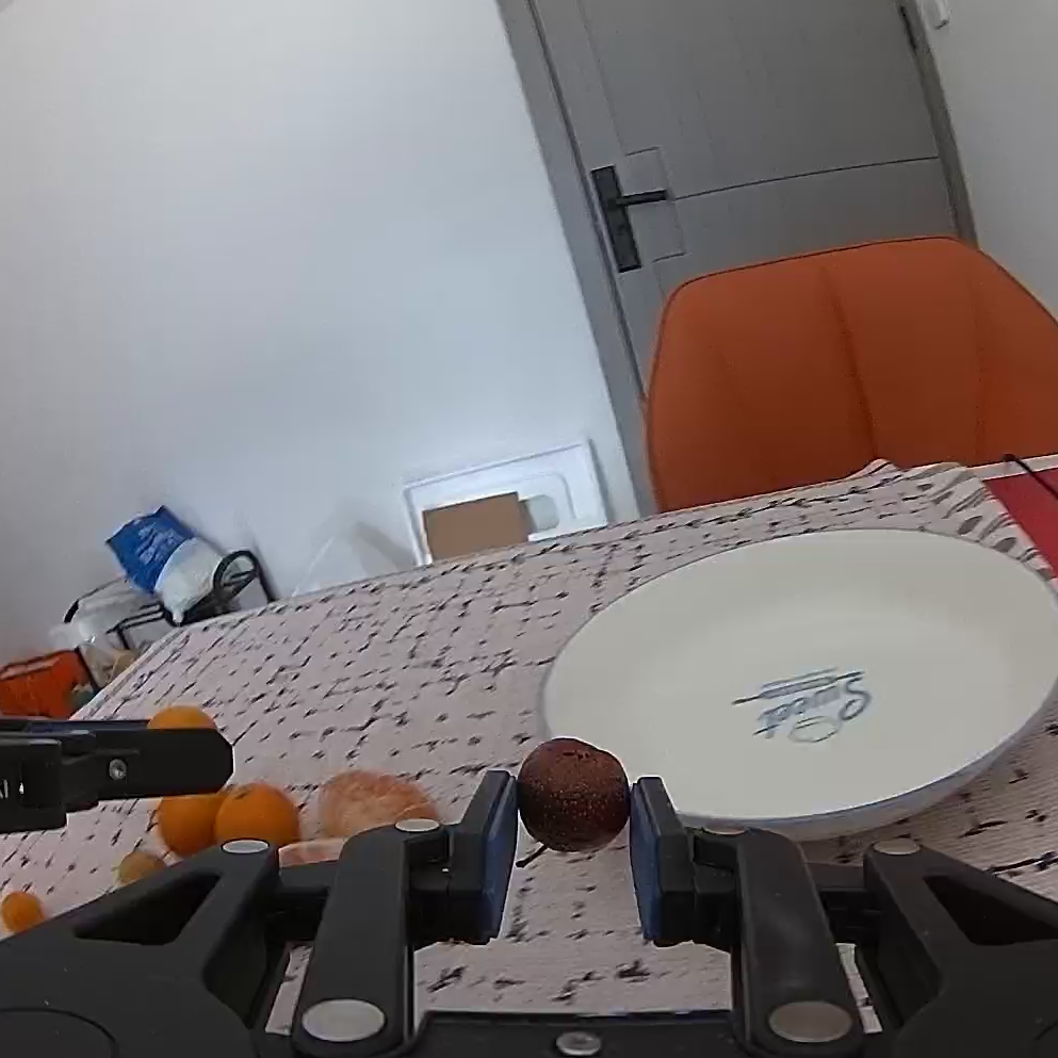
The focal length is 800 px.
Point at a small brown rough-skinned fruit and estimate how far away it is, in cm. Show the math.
Pixel: (573, 794)
Edge pixels: (570, 738), (577, 851)
Size in pixels = sqrt((577 - 570)^2 + (851 - 738)^2) = 113 px
Actual size ≈ 1.9 cm
Depth = focal length * actual size / size in pixels = 800 * 1.9 / 113 = 13.5 cm
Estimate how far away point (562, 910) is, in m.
0.254
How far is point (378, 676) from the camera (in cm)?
45.4
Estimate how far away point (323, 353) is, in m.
1.787
